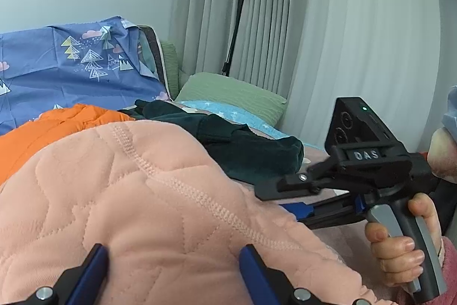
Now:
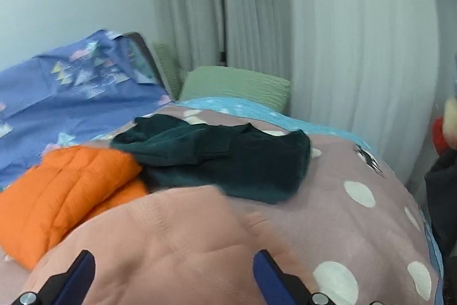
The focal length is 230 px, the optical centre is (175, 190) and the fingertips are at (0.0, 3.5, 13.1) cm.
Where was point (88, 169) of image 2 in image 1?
[93, 123]
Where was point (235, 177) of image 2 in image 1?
[236, 159]
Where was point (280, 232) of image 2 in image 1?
[265, 220]
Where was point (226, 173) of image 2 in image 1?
[226, 156]
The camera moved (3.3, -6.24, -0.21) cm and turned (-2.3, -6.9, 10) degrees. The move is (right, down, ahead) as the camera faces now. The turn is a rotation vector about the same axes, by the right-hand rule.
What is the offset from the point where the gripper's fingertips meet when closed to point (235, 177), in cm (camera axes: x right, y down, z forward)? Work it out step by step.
Same point in image 1: (236, 159)
Lens distortion: small
With the camera's turn undone = (236, 159) rotated by (2.3, 6.9, -10) degrees = (260, 135)
Disparity in y = 135 − 177 = -42 px
Pixels from centre = 135 − 190 = -55 px
Depth = (focal length × move down − pixels from centre × move ahead) / disparity = (230 × (-6.24) − (-55) × (-0.21)) / (-42) = (-1435.2 − 11.55) / (-42) = -1446.75 / (-42) = 34.4 cm
Right of the camera ≈ 9.3 cm
Down from the camera ≈ -2.0 cm
From the fingertips = (right, down, depth) − fingertips = (9.3, -2.0, 34.4) − (0.0, 3.5, 13.1) = (9.3, -5.5, 21.3) cm
Would the fingertips close on that exact spot? no
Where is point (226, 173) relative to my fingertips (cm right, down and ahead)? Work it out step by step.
Same point in image 1: (226, 156)
Lens distortion: small
With the camera's turn undone = (226, 156) rotated by (2.3, 6.9, -10) degrees = (248, 134)
Disparity in y = 134 − 173 = -39 px
Pixels from centre = 134 − 190 = -56 px
Depth = (focal length × move down − pixels from centre × move ahead) / disparity = (230 × (-6.24) − (-56) × (-0.21)) / (-39) = (-1435.2 − 11.76) / (-39) = -1446.96 / (-39) = 37.1 cm
Right of the camera ≈ 8.4 cm
Down from the camera ≈ -2.7 cm
From the fingertips = (right, down, depth) − fingertips = (8.4, -2.7, 37.1) − (0.0, 3.5, 13.1) = (8.4, -6.2, 24.0) cm
Would the fingertips close on that exact spot? no
